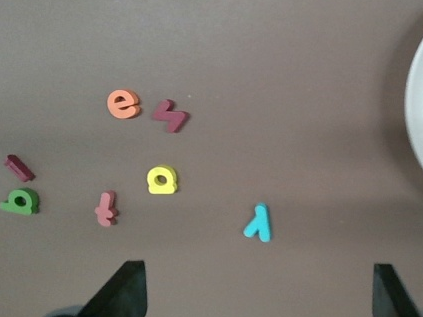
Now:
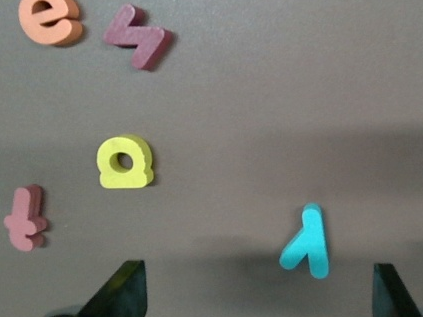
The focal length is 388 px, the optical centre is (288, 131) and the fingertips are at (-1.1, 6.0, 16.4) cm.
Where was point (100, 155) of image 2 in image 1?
[149, 176]
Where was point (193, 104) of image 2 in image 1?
[199, 150]
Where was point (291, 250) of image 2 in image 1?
[249, 227]
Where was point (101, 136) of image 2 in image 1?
[149, 165]
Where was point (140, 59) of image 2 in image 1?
[171, 127]
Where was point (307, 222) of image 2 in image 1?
[258, 213]
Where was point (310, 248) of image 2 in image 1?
[260, 226]
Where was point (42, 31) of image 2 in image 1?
[119, 111]
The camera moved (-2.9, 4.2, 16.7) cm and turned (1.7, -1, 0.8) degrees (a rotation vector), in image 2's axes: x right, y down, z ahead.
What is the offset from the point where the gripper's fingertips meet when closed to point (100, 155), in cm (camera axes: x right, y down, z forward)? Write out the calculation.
Match in image 1: (149, 176)
Lens distortion: small
With the camera's turn undone = (149, 176) rotated by (-1.7, 1, -0.8) degrees = (157, 189)
Shift in x = 157 − 100 = 57 px
Pixels from centre = 157 − 288 = -131 px
Depth = (focal length × move right − pixels from centre × move ahead) / shift = (388 × (-2.9) − (-131) × 16.7) / 57 = (-1125.2 − (-2187.7)) / 57 = 1062.5 / 57 = 18.6 cm
Right of the camera = (x − centre x) × depth / focal length = (100 − 288) × 18.6 / 388 = -9.0 cm
Down from the camera = (y − centre y) × depth / focal length = (155 − 131) × 18.6 / 388 = 1.2 cm
Offset = (right, down, depth) − fingertips = (-9.0, 1.2, 18.6) − (-1.1, 6.0, 16.4) = (-7.9, -4.8, 2.2) cm
Would the fingertips close on that exact spot? no
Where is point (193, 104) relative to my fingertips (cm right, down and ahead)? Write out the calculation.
Match in image 1: (199, 150)
Lens distortion: small
With the camera's turn undone = (199, 150) rotated by (-1.7, 1, -0.8) degrees = (206, 163)
Shift in y = 163 − 104 = 59 px
Pixels from centre = 163 − 131 = 32 px
Depth = (focal length × move down − pixels from centre × move ahead) / shift = (388 × 4.2 − 32 × 16.7) / 59 = (1629.6 − 534.4) / 59 = 1095.2 / 59 = 18.6 cm
Right of the camera = (x − centre x) × depth / focal length = (193 − 288) × 18.6 / 388 = -4.6 cm
Down from the camera = (y − centre y) × depth / focal length = (104 − 131) × 18.6 / 388 = -1.3 cm
Offset = (right, down, depth) − fingertips = (-4.6, -1.3, 18.6) − (-1.1, 6.0, 16.4) = (-3.5, -7.3, 2.2) cm
Would the fingertips close on that exact spot? no
